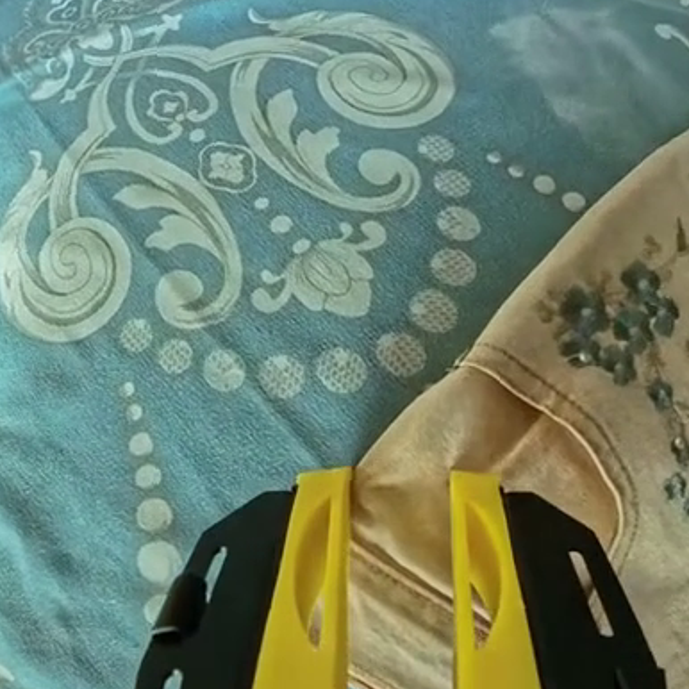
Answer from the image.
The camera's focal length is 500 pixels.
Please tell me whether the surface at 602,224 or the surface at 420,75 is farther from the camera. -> the surface at 420,75
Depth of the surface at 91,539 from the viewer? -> 253 millimetres
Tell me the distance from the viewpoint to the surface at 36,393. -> 277 millimetres
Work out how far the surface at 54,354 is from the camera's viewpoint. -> 283 millimetres
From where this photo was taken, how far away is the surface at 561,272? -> 249 millimetres
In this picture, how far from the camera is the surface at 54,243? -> 302 millimetres
